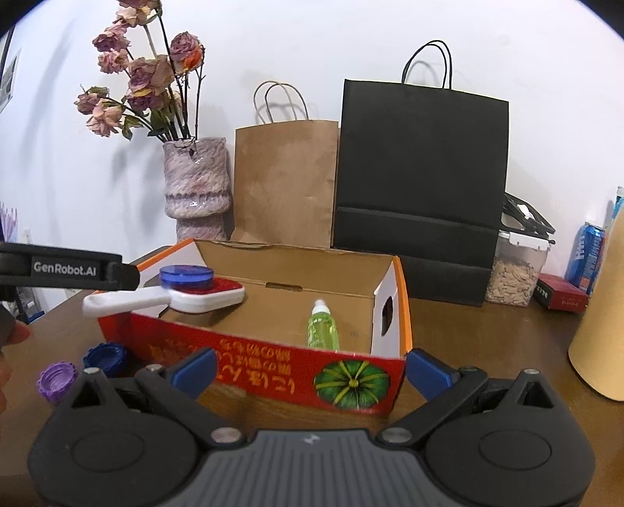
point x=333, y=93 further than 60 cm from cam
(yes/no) no
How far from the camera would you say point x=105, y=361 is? 24.4 cm
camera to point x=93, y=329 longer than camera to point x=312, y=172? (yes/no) no
